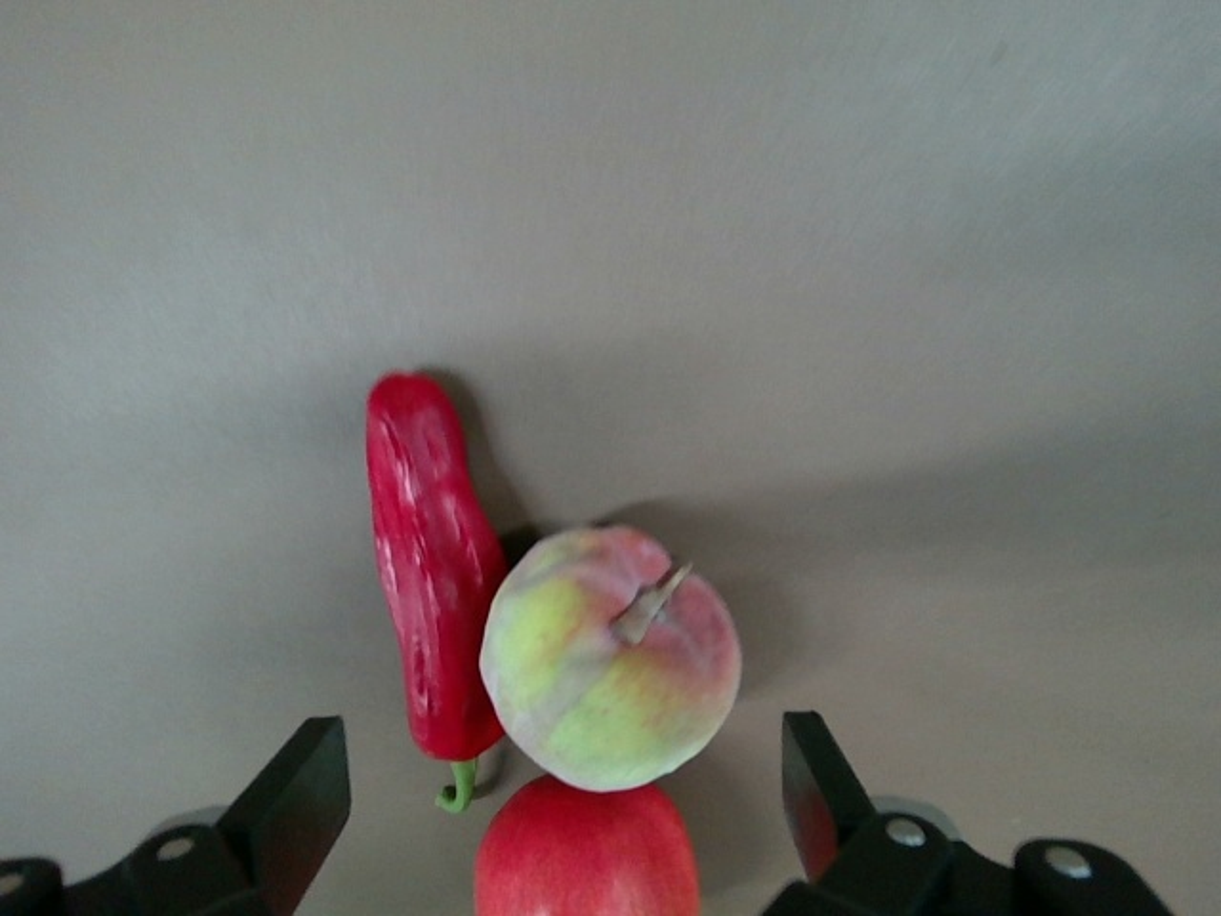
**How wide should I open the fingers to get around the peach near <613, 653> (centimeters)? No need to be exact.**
8 centimeters

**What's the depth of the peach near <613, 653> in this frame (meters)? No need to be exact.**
0.21 meters

